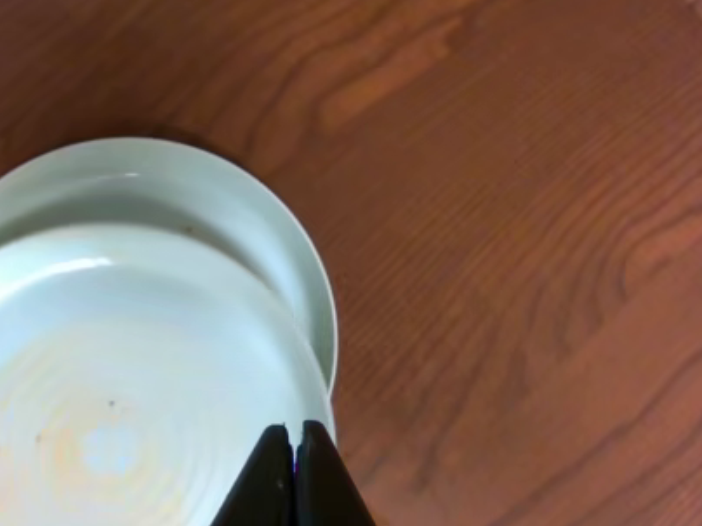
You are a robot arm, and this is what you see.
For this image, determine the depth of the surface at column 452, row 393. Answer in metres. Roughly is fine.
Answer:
Approximately 0.30 metres.
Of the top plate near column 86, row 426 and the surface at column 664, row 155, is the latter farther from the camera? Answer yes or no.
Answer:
yes
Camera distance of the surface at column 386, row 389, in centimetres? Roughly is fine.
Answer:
It's roughly 29 centimetres from the lens.
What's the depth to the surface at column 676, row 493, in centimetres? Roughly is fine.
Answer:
33 centimetres, roughly.
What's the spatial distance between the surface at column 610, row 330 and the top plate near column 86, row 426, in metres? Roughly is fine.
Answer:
roughly 0.28 metres
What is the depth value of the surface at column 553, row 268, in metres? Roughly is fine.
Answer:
Around 0.34 metres.
